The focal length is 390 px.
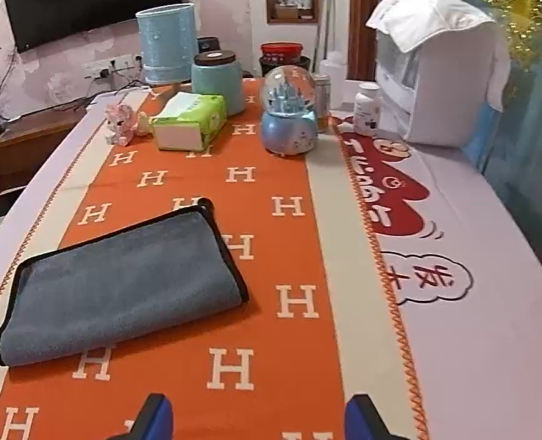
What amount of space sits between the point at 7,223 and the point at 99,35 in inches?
75.21

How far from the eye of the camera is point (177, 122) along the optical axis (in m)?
0.67

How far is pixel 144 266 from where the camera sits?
449 millimetres

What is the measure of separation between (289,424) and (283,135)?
1.543ft

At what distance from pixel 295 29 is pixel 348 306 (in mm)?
1963

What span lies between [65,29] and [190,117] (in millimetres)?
1913

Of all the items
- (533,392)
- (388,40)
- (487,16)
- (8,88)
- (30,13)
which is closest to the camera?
(533,392)

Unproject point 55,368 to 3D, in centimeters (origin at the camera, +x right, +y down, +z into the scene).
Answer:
(-23.7, 15.2, 34.6)

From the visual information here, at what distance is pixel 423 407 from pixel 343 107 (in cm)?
70.1

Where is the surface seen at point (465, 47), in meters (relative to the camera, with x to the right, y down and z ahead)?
(0.332, -0.319, 0.559)

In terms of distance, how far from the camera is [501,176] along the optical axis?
0.69 meters

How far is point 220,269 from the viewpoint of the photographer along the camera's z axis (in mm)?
418

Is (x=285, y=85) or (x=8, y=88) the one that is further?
(x=8, y=88)

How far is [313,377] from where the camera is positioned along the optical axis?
340 millimetres

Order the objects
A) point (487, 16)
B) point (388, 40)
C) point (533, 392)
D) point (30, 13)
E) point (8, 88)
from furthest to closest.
point (8, 88), point (30, 13), point (388, 40), point (487, 16), point (533, 392)

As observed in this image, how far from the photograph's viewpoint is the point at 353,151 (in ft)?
2.26

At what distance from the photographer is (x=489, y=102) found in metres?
0.62

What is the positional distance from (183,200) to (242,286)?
0.23 metres

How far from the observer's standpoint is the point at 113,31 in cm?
198.4

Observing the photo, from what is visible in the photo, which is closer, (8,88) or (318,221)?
(318,221)

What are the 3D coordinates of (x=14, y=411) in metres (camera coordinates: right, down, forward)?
(-0.277, 0.188, 0.301)

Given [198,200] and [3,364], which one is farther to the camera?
[198,200]

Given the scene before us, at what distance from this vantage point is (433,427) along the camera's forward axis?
0.958 feet
